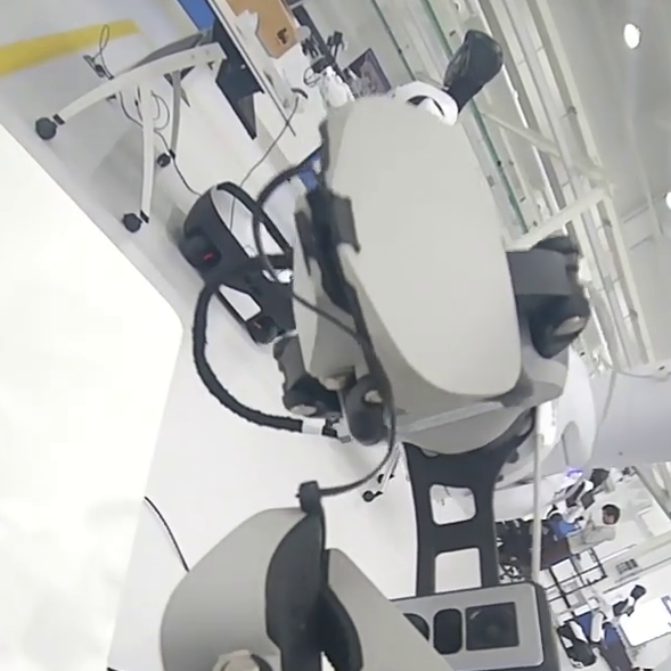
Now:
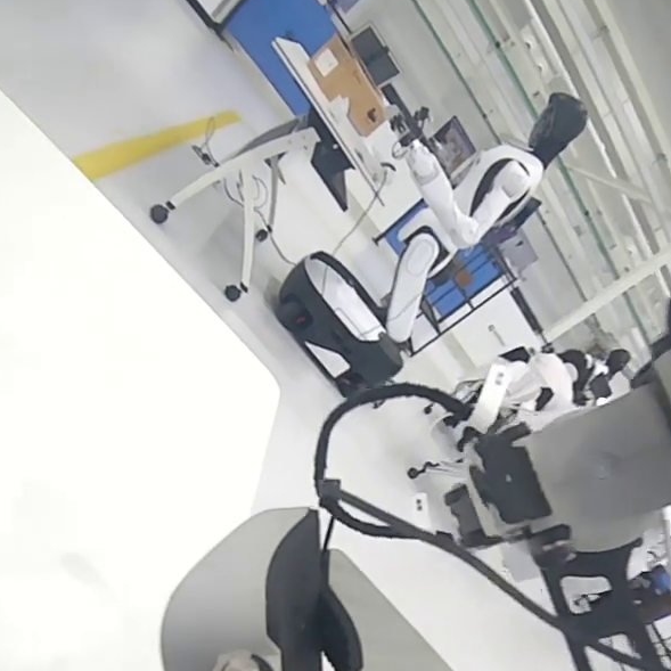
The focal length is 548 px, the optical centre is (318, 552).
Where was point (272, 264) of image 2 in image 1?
[176, 193]
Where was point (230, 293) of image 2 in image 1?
[129, 222]
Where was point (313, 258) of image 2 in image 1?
[220, 188]
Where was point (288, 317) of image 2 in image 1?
[194, 252]
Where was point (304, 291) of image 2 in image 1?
[211, 225]
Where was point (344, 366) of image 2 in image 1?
[255, 308]
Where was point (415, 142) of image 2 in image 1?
[328, 70]
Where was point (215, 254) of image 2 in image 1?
[110, 177]
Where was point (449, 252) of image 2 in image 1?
hidden
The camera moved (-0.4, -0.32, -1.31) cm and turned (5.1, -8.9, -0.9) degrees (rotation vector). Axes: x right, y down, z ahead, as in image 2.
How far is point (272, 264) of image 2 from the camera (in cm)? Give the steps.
Same point in image 1: (176, 193)
Lens distortion: too large to triangulate
Depth ≈ 296.9 cm
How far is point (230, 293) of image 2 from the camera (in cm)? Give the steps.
Same point in image 1: (129, 222)
Lens distortion: too large to triangulate
Depth ≈ 234.8 cm
